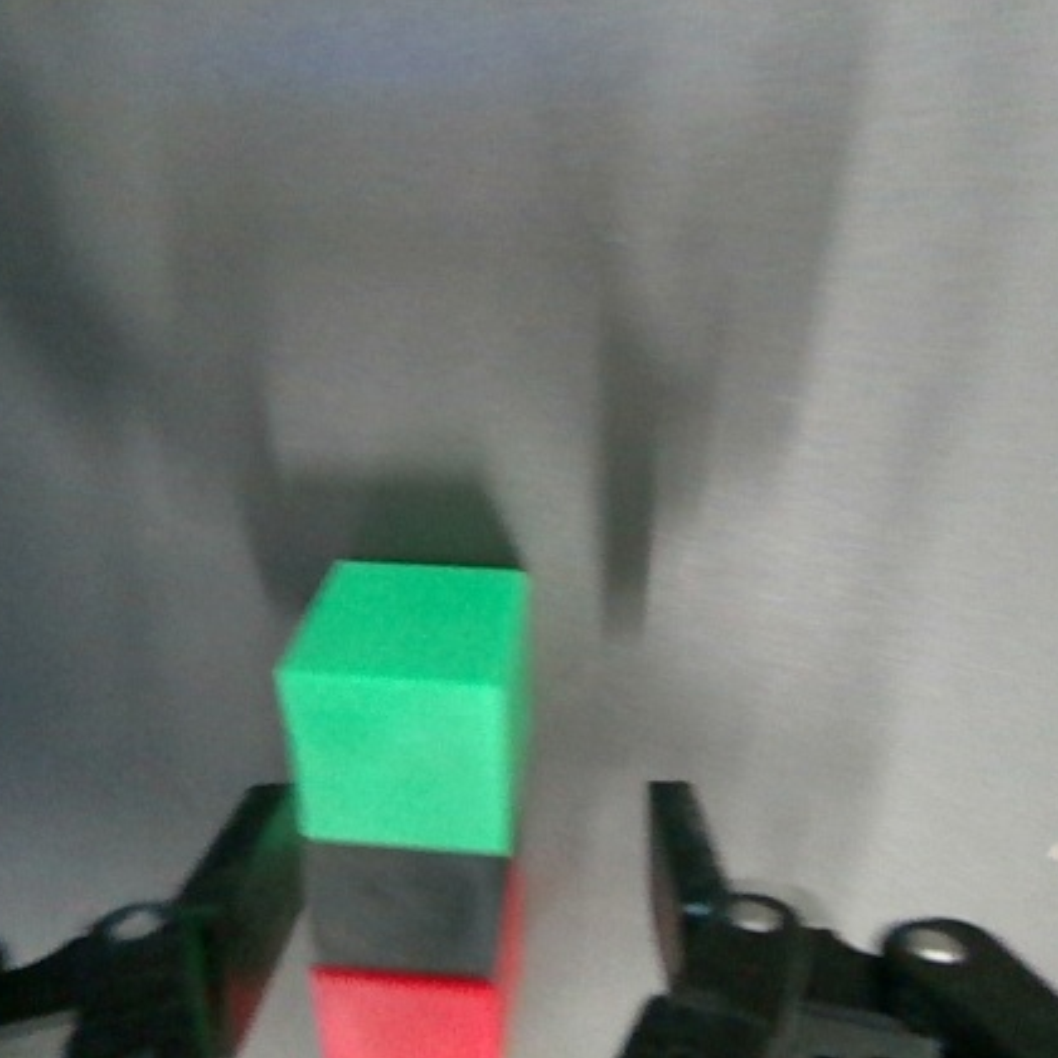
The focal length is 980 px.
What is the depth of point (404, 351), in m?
0.160
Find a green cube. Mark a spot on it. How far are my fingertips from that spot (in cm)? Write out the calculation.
Where the fingertips would meet: at (473, 873), depth ≈ 16.4 cm
Green cube: at (401, 676), depth ≈ 14.3 cm
Ahead = object depth − fingertip depth = 14.3 − 16.4 = -2.1 cm
Right of the fingertips ≈ -0.9 cm
Down from the fingertips ≈ -3.7 cm
Straight-line distance = √(ahead² + right² + down²) = √((-2.1)² + (-0.9)² + (-3.7)²) = 4.3 cm
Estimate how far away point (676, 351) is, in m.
0.156
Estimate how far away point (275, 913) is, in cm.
14.7
